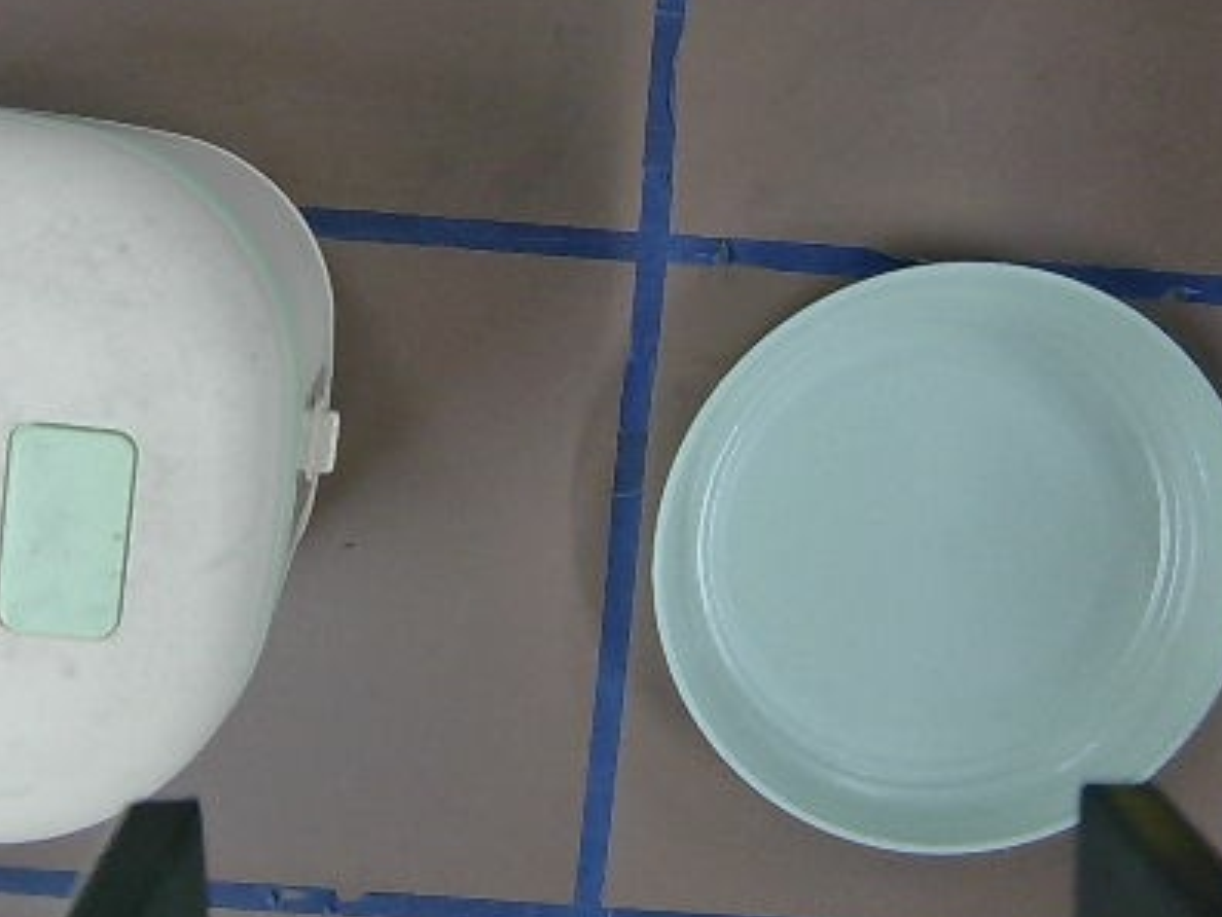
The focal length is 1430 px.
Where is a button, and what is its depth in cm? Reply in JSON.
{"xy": [69, 473], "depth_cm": 29.4}
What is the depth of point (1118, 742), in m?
0.490
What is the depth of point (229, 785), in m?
0.500
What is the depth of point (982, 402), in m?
0.481
